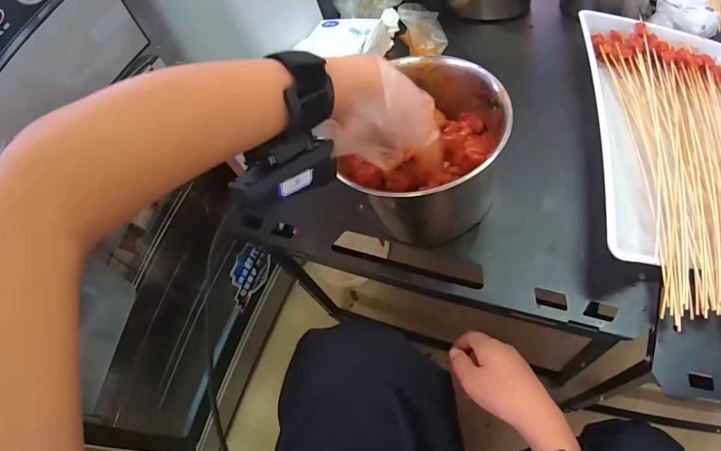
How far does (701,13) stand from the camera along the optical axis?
37.9cm

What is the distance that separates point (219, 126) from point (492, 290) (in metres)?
0.260

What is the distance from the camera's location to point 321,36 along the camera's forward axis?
506 millimetres

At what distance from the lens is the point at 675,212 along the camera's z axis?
28.1 centimetres

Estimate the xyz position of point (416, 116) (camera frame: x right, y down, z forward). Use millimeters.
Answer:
(38, -77, 270)

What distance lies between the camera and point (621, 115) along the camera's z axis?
370 mm

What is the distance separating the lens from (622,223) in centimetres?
31.8

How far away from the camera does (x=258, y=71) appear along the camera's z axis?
0.639ft

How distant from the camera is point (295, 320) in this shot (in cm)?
82.1

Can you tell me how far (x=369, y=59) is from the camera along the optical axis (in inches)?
9.25

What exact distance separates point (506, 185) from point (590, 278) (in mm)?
131

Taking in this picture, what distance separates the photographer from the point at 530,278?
0.326 meters

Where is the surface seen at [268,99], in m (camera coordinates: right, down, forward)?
(-0.050, -0.066, 0.197)

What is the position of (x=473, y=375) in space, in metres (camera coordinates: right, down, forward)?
(0.096, 0.132, 0.318)

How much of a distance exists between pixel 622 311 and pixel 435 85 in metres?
0.275
